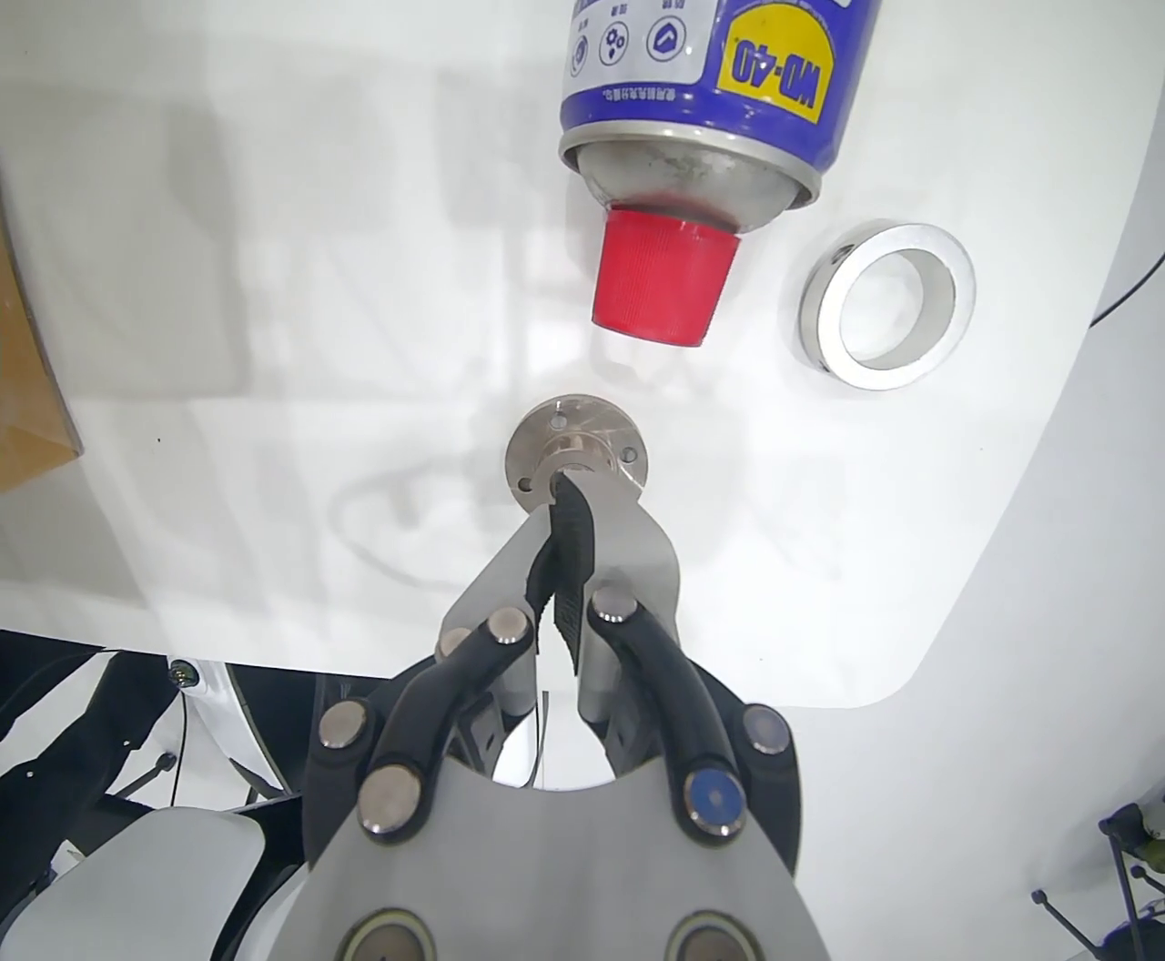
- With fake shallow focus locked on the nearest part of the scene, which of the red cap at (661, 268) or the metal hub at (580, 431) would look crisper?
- the red cap
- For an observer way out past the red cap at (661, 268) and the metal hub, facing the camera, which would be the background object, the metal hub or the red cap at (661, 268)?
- the red cap
